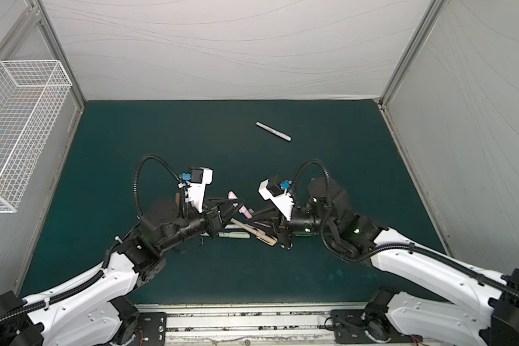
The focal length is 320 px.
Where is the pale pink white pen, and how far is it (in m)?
(274, 131), 1.150 m
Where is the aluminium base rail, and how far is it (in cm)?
(202, 330), 76.3 cm
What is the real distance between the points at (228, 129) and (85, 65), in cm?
56.3
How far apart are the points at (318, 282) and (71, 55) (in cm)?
104.1
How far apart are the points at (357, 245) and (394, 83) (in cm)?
82.3
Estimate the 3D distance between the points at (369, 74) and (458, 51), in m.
0.30
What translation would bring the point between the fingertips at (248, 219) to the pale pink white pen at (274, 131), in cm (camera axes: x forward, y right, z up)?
40.0, 12.7, 20.8
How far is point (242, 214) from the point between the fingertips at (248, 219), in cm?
2.6
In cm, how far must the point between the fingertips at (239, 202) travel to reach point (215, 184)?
9.1
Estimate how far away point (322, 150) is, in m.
1.10
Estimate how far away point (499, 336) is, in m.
0.43
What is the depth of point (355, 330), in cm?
75.0
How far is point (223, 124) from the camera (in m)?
1.17
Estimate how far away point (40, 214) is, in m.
1.00
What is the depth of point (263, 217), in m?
0.71
